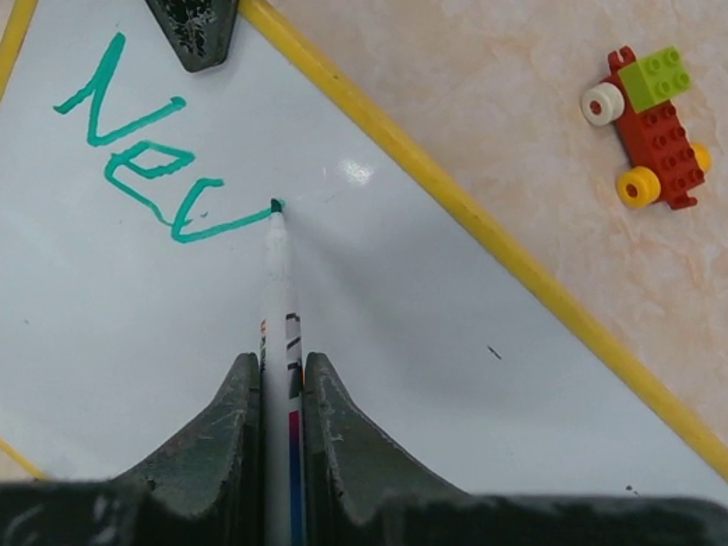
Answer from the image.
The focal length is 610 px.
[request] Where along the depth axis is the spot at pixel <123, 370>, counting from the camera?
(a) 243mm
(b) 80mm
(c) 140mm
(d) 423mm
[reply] (a) 243mm
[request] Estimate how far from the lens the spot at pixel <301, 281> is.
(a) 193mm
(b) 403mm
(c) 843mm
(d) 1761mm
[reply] (a) 193mm
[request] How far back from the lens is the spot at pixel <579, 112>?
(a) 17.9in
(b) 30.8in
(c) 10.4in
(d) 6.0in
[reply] (a) 17.9in
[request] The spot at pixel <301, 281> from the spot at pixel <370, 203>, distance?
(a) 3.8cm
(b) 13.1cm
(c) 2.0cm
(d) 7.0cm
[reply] (a) 3.8cm
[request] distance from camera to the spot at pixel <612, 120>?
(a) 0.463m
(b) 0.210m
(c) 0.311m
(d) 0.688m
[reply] (a) 0.463m
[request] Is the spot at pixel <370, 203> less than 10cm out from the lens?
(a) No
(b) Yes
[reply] (a) No
